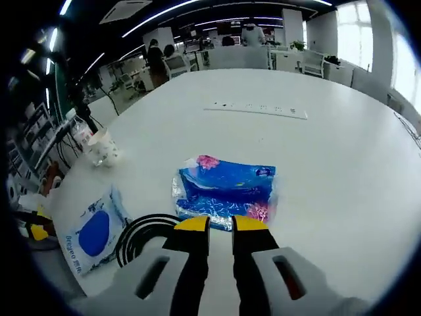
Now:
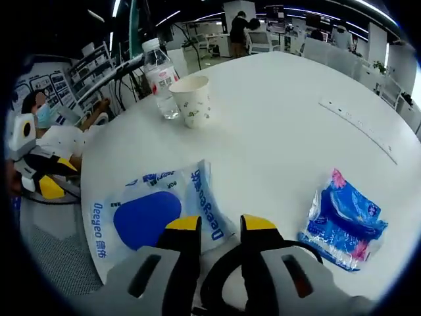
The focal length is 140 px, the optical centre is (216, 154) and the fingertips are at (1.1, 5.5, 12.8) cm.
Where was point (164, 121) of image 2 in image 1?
[95, 168]
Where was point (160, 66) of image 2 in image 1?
[80, 128]
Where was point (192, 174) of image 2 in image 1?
[109, 195]
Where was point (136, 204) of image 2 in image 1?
[88, 226]
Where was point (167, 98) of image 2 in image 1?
[90, 151]
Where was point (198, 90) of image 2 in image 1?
[101, 139]
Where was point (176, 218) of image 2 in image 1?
[108, 226]
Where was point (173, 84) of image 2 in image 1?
[90, 139]
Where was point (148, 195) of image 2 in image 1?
[92, 217]
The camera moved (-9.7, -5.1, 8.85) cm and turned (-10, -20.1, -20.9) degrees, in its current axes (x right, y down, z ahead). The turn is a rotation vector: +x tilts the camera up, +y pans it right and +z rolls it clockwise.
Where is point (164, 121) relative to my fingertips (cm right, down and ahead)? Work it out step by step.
In image 1: (95, 168)
Lens distortion: too large to triangulate
Depth by eye ≈ 28.4 cm
Right of the camera ≈ -11.5 cm
Down from the camera ≈ -7.2 cm
From the fingertips = (right, down, depth) − fingertips = (-11.5, -7.2, 28.4) − (1.1, 5.5, 12.8) = (-12.6, -12.7, 15.6) cm
If I closed now, would that point be between the fingertips? no
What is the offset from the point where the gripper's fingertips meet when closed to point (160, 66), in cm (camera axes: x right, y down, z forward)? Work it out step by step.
In image 1: (80, 128)
Lens distortion: too large to triangulate
Depth by eye ≈ 19.6 cm
Right of the camera ≈ -9.9 cm
Down from the camera ≈ -15.6 cm
From the fingertips = (right, down, depth) − fingertips = (-9.9, -15.6, 19.6) − (1.1, 5.5, 12.8) = (-11.0, -21.1, 6.8) cm
If I closed now, would that point be between the fingertips? no
